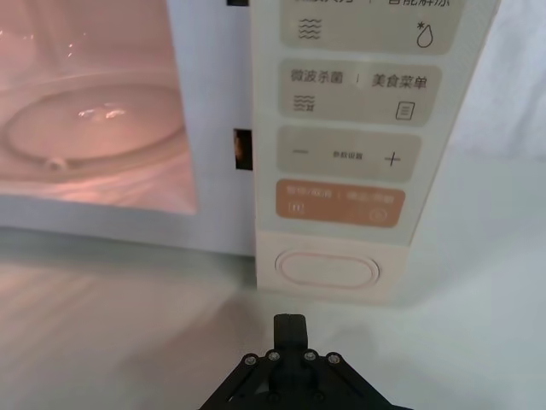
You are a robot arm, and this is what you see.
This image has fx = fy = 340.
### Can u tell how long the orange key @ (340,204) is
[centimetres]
5.8 cm

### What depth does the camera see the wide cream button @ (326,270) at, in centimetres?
18.6 cm

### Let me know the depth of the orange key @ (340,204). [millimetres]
157 mm

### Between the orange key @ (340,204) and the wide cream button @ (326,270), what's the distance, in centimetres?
4.6 cm

